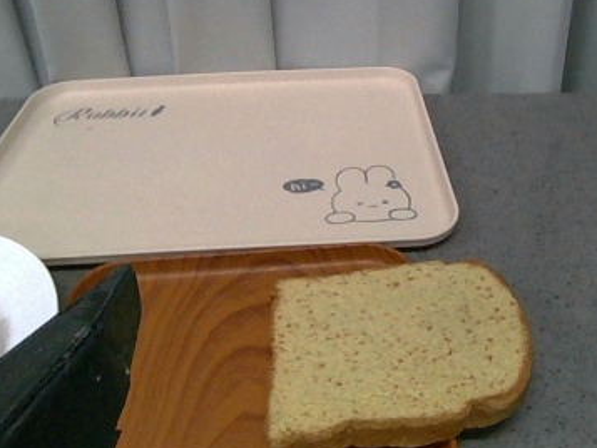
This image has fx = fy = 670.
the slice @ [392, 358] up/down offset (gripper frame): 21.2 cm down.
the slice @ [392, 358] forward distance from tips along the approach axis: 17.0 cm.
